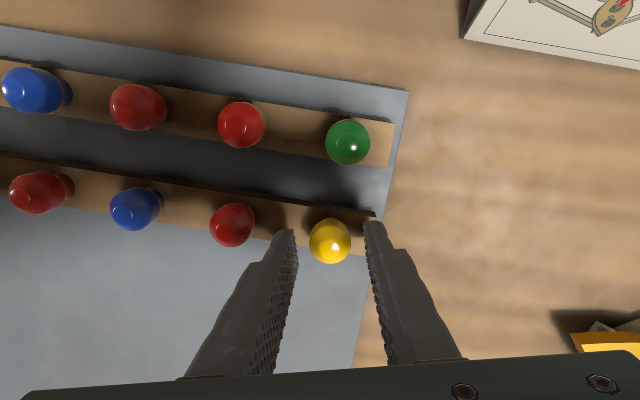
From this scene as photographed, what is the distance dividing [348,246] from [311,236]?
2.2 centimetres

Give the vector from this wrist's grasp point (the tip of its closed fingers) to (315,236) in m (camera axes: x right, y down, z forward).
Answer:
(-0.009, -0.005, -0.005)

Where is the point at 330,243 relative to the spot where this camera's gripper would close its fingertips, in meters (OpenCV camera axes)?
(0.000, -0.002, -0.010)

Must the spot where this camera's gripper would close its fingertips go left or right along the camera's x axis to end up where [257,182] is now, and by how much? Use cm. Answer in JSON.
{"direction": "left", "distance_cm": 4.9}

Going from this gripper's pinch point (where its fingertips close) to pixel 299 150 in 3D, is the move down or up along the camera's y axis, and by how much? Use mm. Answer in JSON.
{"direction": "up", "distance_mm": 57}

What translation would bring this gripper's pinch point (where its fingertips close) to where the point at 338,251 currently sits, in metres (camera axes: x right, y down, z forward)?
(0.004, 0.003, -0.008)

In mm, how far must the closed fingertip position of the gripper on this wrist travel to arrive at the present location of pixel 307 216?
30

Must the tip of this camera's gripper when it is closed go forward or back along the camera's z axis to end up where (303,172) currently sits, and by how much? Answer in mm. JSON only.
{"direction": "forward", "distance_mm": 28}

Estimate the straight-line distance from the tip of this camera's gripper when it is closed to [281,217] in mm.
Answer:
41

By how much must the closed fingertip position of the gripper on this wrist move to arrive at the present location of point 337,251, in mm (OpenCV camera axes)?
(4, 3, -8)

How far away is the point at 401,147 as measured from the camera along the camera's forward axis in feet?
0.775

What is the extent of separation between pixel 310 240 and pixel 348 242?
2.2cm

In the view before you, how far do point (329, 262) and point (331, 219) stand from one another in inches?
1.02

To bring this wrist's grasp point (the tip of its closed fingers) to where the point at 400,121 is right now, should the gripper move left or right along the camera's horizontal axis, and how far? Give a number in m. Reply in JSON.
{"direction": "right", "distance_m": 0.045}

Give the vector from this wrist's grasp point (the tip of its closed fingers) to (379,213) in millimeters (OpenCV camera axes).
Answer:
(35, -17, 33)

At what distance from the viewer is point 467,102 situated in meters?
0.227

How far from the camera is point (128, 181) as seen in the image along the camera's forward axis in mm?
227

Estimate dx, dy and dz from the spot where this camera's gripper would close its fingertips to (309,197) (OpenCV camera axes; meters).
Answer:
(-0.013, -0.028, 0.032)

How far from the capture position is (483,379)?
6.6 cm

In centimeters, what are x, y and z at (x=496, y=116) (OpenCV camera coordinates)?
(11.6, -5.5, 22.9)
